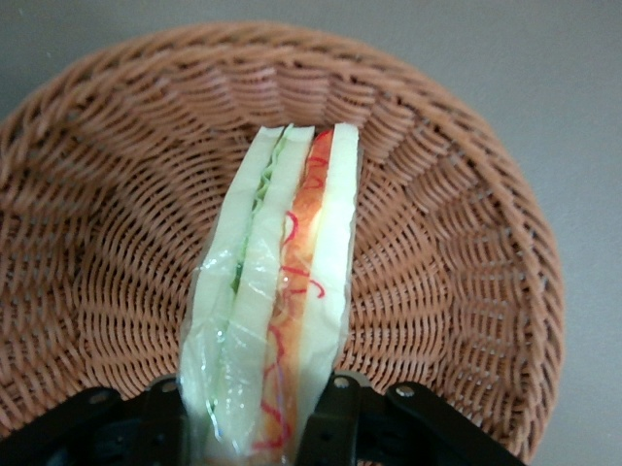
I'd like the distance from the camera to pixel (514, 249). 169 mm
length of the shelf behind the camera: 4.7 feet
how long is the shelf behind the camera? the shelf behind the camera is 4.7 feet long.
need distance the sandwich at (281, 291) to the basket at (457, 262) 116 mm
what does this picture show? it shows a plastic-wrapped sandwich by a black gripper, over a woven basket on a grey surface.
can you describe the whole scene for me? a round brown woven basket sits on a plain grey surface, with a sandwich in clear plastic wrap in front of it. the sandwich has white bread with green and orange-red fillings, and black gripper fingers are at the bottom of the view.
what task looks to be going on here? moving a wrapped sandwich with a gripper
